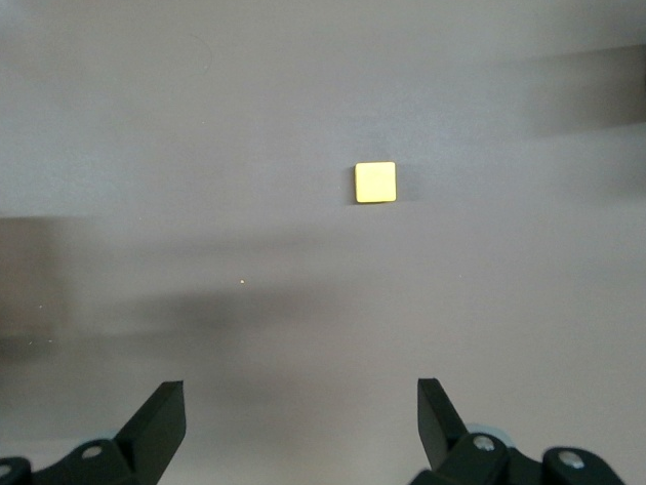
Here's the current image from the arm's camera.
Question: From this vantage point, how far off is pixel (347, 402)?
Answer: 0.597 m

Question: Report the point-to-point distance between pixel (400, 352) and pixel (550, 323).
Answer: 0.218 m

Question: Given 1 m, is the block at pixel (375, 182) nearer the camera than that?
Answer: yes

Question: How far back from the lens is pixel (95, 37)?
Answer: 0.543 m

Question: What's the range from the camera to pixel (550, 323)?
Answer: 0.563 m

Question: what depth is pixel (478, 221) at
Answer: 0.549 m

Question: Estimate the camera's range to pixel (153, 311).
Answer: 0.594 m

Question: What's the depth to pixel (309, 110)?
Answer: 0.541 m

